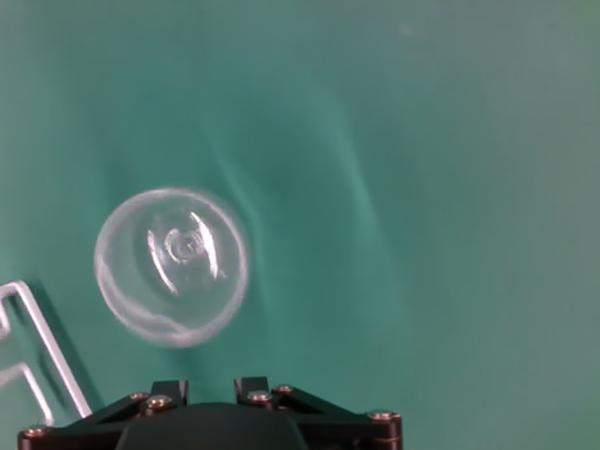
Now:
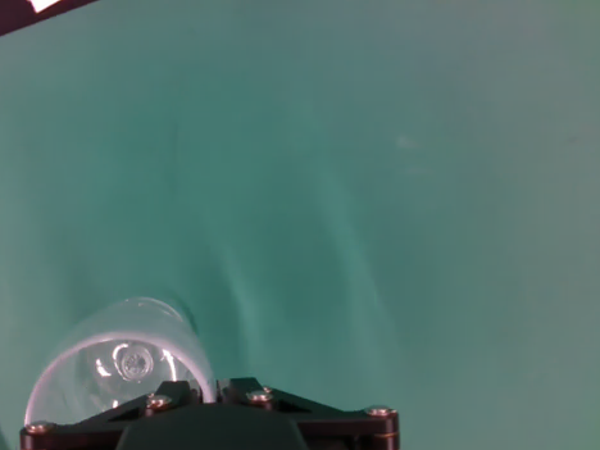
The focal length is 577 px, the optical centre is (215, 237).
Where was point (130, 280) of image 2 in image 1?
[162, 159]
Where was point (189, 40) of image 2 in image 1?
out of view
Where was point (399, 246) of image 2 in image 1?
[397, 123]
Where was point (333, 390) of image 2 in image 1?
[341, 249]
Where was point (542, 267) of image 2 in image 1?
[516, 137]
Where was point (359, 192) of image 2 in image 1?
[364, 76]
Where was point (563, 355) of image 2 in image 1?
[531, 212]
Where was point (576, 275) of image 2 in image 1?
[543, 143]
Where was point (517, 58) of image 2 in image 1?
out of view
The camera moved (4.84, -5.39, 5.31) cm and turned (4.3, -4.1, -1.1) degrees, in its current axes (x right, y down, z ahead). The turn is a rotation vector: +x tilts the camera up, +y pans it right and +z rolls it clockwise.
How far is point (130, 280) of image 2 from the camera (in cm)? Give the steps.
Same point in image 1: (162, 159)
Lens distortion: small
Corrected for the turn = (162, 159) rotated by (-4.3, 4.1, 1.1) degrees = (205, 202)
Shift in y = 202 - 280 = -78 px
Pixels from centre = 202 - 237 = -35 px
Depth = (focal length · move down - pixels from centre · move ahead) / shift = (577 · (-5.39) - (-35) · 5.31) / (-78) = (-3110.03 - (-185.85)) / (-78) = -2924.18 / (-78) = 37.5 cm
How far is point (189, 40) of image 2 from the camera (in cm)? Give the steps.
Same point in image 1: out of view, so can't triangulate
Estimated depth ≈ 37.3 cm
